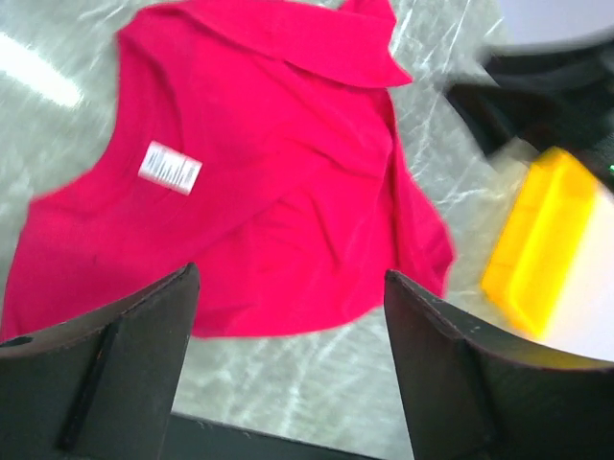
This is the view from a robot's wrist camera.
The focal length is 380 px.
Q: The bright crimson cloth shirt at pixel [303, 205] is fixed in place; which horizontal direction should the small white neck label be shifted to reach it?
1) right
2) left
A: 1)
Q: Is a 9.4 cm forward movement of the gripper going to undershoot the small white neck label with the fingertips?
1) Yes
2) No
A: 1)
